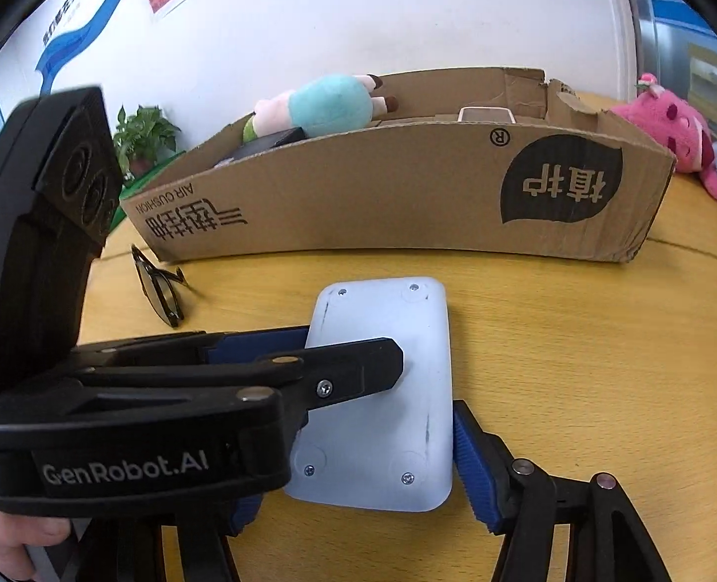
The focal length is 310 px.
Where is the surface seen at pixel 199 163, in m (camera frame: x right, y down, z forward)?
(-0.197, -0.165, 0.322)

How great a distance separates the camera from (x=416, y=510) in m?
0.081

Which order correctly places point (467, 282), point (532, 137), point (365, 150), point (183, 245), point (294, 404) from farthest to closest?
point (183, 245) > point (467, 282) > point (365, 150) > point (532, 137) > point (294, 404)

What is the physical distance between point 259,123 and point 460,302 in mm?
360

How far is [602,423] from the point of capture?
0.092 metres

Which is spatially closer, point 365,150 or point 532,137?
point 532,137

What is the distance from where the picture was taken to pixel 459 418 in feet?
0.320

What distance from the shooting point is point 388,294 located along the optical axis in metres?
0.139

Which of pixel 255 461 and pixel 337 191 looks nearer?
pixel 255 461

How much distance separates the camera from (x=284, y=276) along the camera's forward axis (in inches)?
8.40

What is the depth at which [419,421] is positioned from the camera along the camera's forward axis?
3.85 inches

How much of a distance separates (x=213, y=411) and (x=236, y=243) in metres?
0.212

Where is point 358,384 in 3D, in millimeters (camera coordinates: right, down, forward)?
(0, 28, 87)

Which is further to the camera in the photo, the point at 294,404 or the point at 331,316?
the point at 331,316

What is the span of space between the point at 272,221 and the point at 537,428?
198 millimetres

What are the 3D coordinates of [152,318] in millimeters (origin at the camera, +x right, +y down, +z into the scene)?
(-187, 20, 232)

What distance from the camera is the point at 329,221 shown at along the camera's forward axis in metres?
0.190

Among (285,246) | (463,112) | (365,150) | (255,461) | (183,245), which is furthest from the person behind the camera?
(463,112)

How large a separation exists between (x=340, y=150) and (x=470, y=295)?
0.341ft

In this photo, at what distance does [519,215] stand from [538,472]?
12.8cm

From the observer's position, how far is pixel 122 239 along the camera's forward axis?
458 mm

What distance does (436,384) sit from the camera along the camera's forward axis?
0.348ft

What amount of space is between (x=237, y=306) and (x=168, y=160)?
4.217 feet
